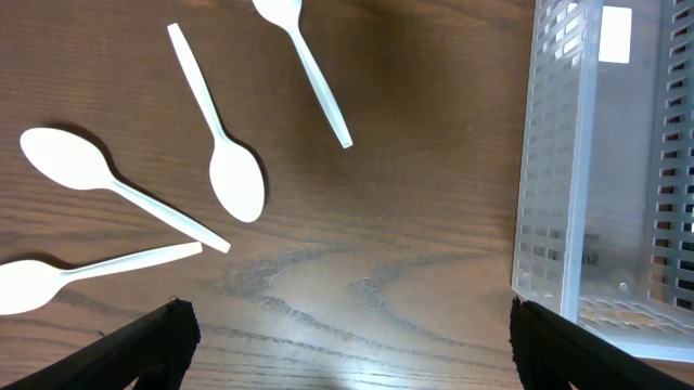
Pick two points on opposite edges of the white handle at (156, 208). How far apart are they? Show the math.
Physical span ≈ 10.2 cm
Opposite edges: (112, 184), (228, 248)
Apparent span = √((228 − 112)² + (248 − 184)²) = 132 px
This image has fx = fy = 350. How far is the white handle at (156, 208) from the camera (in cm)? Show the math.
Depth = focal length × physical span / apparent span = 350 × 10.2 / 132 = 27.0 cm
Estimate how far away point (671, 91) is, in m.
0.273
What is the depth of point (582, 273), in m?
0.282
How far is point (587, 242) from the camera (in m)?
0.283
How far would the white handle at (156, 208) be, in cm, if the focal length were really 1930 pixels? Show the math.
Depth = focal length × physical span / apparent span = 1930 × 10.2 / 132 = 149.1 cm
